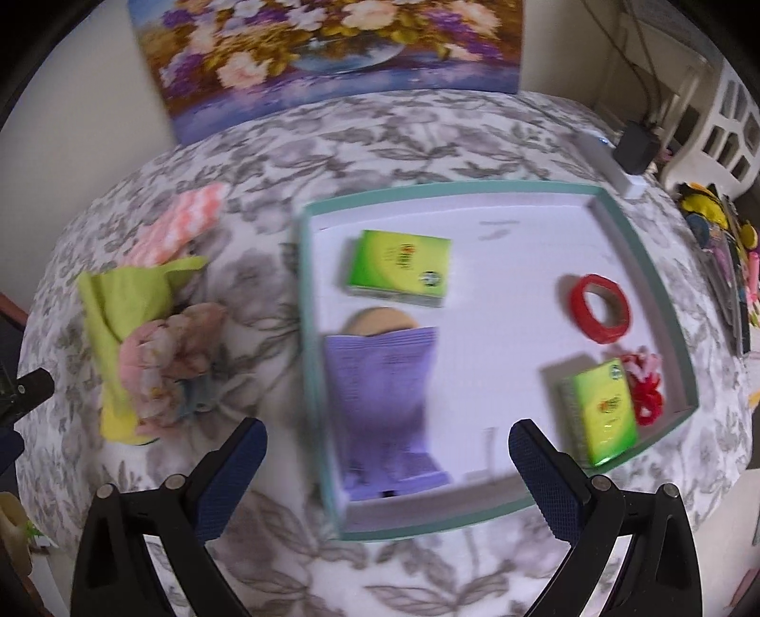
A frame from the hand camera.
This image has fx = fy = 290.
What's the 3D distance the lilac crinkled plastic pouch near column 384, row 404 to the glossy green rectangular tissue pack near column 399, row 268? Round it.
Approx. 3 in
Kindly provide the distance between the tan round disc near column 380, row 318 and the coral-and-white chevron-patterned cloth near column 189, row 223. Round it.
Approx. 6 in
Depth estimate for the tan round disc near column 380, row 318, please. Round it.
Approx. 7 in
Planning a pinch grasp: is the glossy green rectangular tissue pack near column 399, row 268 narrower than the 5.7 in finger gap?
Yep
